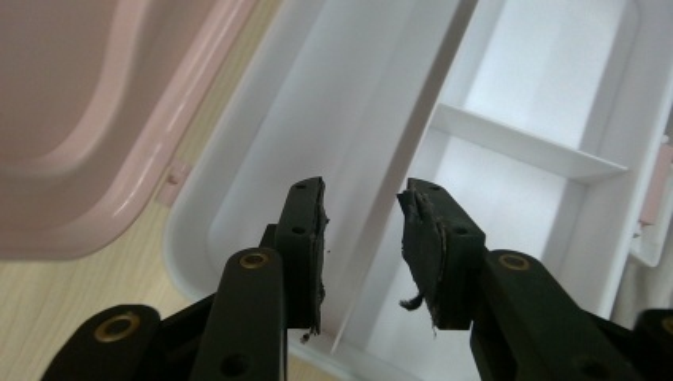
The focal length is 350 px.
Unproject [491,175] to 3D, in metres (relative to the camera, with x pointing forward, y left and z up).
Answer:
(0.154, -0.069, 0.007)

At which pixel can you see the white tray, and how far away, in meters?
[357,102], 0.171 meters

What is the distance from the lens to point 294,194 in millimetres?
97

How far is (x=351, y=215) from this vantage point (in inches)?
6.25

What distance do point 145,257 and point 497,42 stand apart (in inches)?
10.98

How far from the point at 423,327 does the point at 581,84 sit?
0.133 meters

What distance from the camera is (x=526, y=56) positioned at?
16.4 centimetres

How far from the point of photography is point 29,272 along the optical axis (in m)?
0.273

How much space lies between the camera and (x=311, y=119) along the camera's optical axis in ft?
0.560

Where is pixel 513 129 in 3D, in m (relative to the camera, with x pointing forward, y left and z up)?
(0.137, -0.070, 0.025)

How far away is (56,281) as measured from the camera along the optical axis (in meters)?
0.270

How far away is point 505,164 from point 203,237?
0.141 metres

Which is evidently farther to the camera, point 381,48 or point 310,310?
point 381,48

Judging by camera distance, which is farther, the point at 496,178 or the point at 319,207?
the point at 496,178

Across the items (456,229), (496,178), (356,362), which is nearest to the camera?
(456,229)

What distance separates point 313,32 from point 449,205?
0.438ft

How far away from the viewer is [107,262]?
0.269m

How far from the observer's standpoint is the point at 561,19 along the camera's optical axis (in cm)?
16.7
